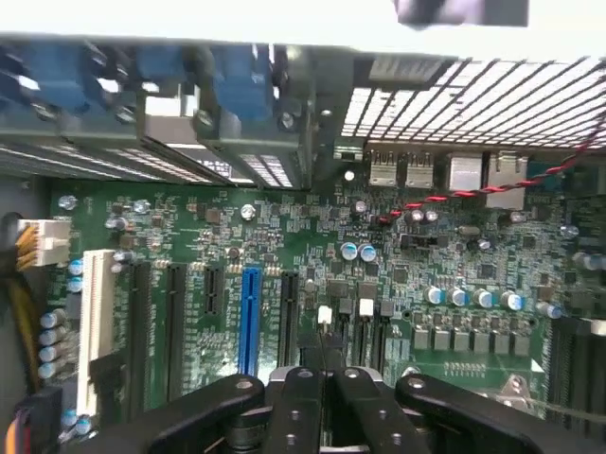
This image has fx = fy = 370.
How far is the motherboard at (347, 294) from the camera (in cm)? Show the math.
True size: about 28.5 cm
Endpoints: (49, 295), (576, 294)
Size in pixels = sqrt((576 - 49)^2 + (295 - 294)^2) = 527 px
Depth = focal length * true size / size in pixels = 370 * 28.5 / 527 = 20.0 cm
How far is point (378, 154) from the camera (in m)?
0.177
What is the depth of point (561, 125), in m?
0.123
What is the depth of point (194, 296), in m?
0.205
